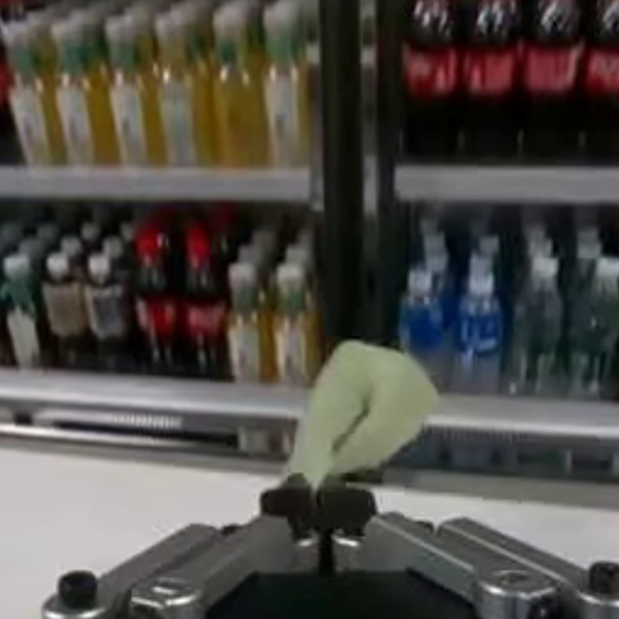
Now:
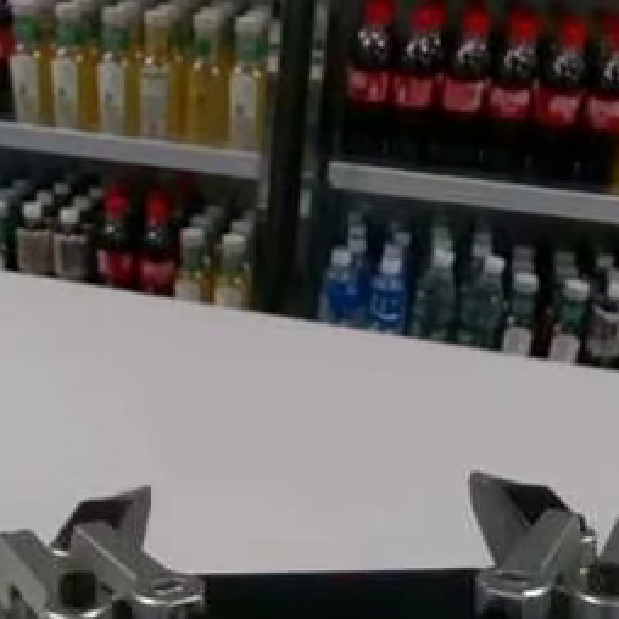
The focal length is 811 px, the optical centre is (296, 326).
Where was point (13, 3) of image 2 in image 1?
[5, 30]
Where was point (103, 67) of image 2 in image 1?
[115, 90]
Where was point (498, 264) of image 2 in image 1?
[613, 267]
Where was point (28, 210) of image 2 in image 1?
[52, 265]
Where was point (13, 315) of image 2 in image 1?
out of view
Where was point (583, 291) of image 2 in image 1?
out of view
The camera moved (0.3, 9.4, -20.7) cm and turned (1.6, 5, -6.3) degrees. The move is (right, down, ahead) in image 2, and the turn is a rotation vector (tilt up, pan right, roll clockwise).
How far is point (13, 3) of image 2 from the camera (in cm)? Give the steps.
Match in image 1: (5, 30)
Lens distortion: small
With the camera's turn undone = (5, 30) rotated by (-1.6, -5, 6.3) degrees = (-40, 11)
Parallax in x = -40 - 13 = -53 px
Pixels from centre = -40 - 296 = -336 px
Depth = (focal length · move right - pixels from centre · move ahead) / parallax = (811 · 0.3 - (-336) · (-20.7)) / (-53) = (243.3 - 6955.2) / (-53) = -6711.9 / (-53) = 126.6 cm
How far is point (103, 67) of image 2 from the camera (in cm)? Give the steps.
Match in image 1: (115, 90)
Lens distortion: small
With the camera's turn undone = (115, 90) rotated by (-1.6, -5, 6.3) degrees = (67, 87)
Parallax in x = 67 - 103 = -36 px
Pixels from centre = 67 - 296 = -229 px
Depth = (focal length · move right - pixels from centre · move ahead) / parallax = (811 · 0.3 - (-229) · (-20.7)) / (-36) = (243.3 - 4740.3) / (-36) = -4497 / (-36) = 124.9 cm
